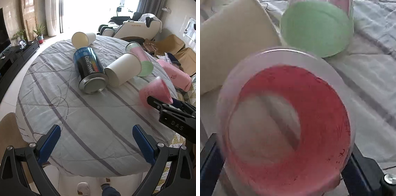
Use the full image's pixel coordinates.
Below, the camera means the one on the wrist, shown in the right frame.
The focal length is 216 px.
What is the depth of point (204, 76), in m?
0.17
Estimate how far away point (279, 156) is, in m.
0.15
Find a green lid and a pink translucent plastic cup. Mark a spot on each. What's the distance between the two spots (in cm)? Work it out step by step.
Green lid: at (320, 12), depth ≈ 16.7 cm
Pink translucent plastic cup: at (285, 129), depth ≈ 16.1 cm
Offset in the image plane ≈ 9.7 cm
Depth offset = 16.7 - 16.1 = 0.6 cm
Straight-line distance = sqrt(offset in the image plane^2 + depth offset^2) = sqrt(9.7^2 + 0.6^2) = 9.7 cm
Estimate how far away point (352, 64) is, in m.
0.19
